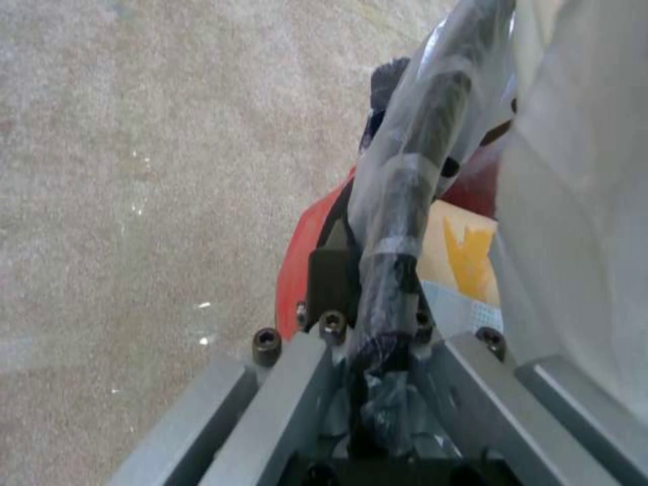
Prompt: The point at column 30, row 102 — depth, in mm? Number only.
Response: 397

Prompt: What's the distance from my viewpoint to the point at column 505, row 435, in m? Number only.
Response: 0.071

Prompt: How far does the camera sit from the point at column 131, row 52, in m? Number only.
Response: 0.481

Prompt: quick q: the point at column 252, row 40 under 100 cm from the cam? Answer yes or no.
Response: Yes.

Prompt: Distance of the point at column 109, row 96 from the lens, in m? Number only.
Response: 0.443

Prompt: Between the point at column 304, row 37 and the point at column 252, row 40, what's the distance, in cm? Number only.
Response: 13.0

